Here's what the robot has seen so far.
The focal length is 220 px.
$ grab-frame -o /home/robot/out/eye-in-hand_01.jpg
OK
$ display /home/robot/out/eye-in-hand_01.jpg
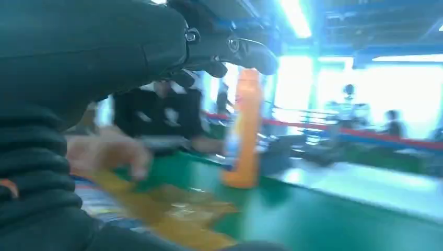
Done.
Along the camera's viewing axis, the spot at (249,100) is 454 mm out.
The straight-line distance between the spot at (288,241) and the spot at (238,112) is 251 mm.
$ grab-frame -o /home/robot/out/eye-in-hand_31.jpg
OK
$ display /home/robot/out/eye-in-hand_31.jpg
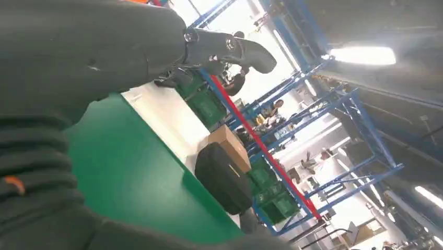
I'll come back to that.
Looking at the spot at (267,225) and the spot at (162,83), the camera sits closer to the spot at (162,83).
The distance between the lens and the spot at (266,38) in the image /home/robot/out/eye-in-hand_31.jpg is 3830 mm.
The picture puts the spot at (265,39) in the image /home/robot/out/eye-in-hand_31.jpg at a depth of 3832 mm.
